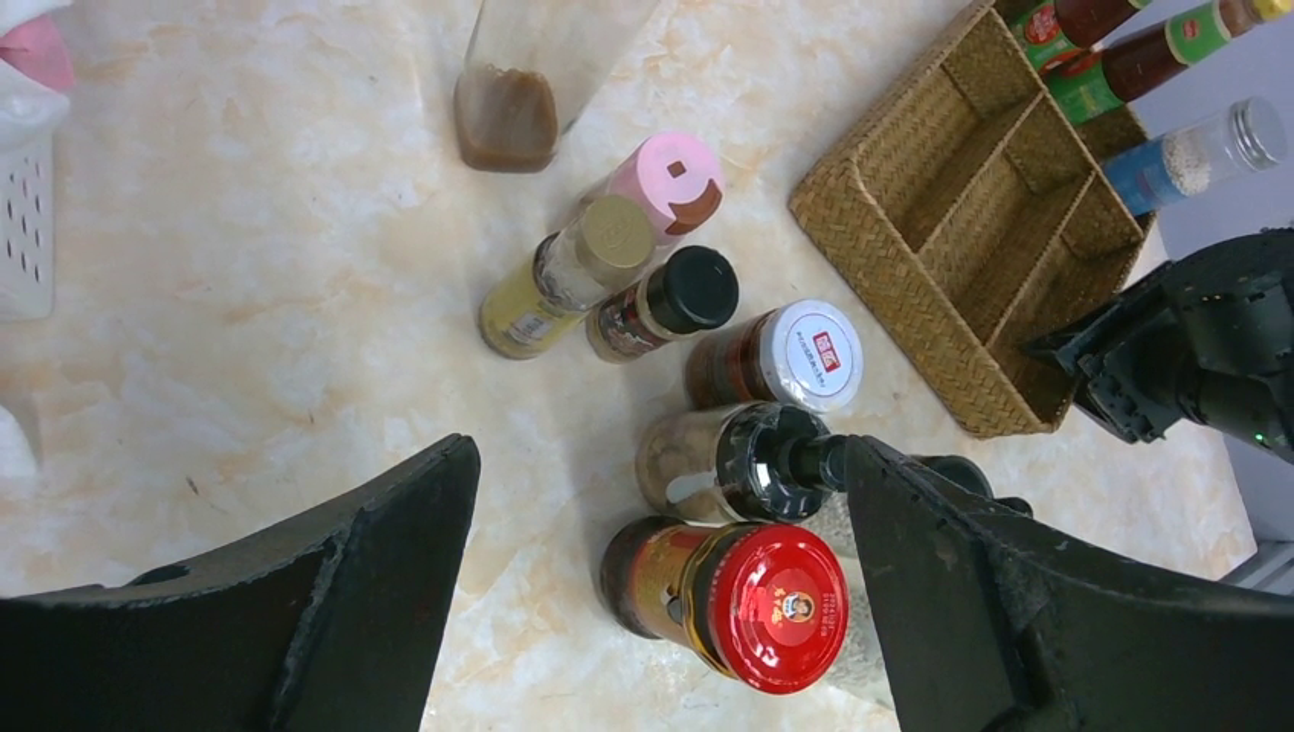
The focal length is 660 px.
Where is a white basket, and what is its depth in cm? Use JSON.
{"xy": [38, 288], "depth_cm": 26.8}
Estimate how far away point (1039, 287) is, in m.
0.588
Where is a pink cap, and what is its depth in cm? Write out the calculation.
Location: (667, 179)
Opposite edges: (638, 148), (705, 219)
Size in the image = √((705 - 638)² + (219 - 148)²) = 98 px
True size ≈ 4.5 cm
Depth = focal length × true size / size in the image = 660 × 4.5 / 98 = 30.3 cm
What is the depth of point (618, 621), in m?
0.363
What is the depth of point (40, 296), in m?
0.268
